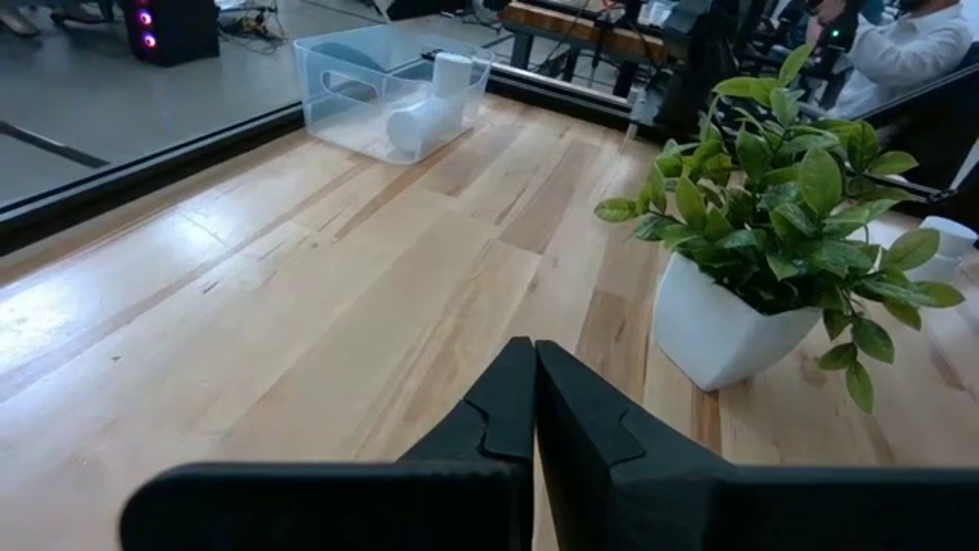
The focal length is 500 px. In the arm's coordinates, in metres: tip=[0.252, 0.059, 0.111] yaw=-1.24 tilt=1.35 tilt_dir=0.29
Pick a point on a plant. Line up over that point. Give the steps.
Plant: at (767, 228)
Going straight down, the gripper lands: below the image
Offset right in the image ≈ 0.123 m
Offset up in the image ≈ 0.127 m
Image right, in the arm's axes = (cos(yaw), sin(yaw)) = (cos(-1.24), sin(-1.24)) = (0.325, -0.946)
Image up, in the arm's axes = (-sin(yaw), cos(yaw)) = (0.946, 0.325)
Move = offset right × image right + offset up × image up = 0.123 × (0.325, -0.946) + 0.127 × (0.946, 0.325) = (0.160, -0.075) m
Target = tip + move = (0.252, 0.059) + (0.160, -0.075) = (0.412, -0.016) m
Distance to move = √(0.160² + (-0.075)²) = 0.177 m
Lined up before moving (within 0.02 m)? 0.177 ≥ 0.02, so no
